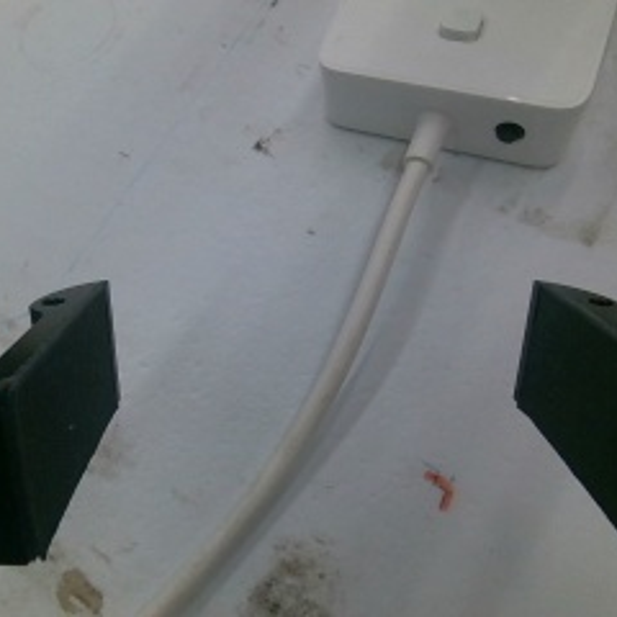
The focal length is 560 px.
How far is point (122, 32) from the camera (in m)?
0.258
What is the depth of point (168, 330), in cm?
19.4
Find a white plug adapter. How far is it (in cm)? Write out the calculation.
Pixel: (489, 62)
Endpoints: (325, 83), (592, 83)
Size in pixels = 592 - 325 = 267 px
Actual size ≈ 8.2 cm
Distance = focal length × actual size / size in pixels = 560 × 8.2 / 267 = 17.2 cm
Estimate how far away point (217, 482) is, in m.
0.170
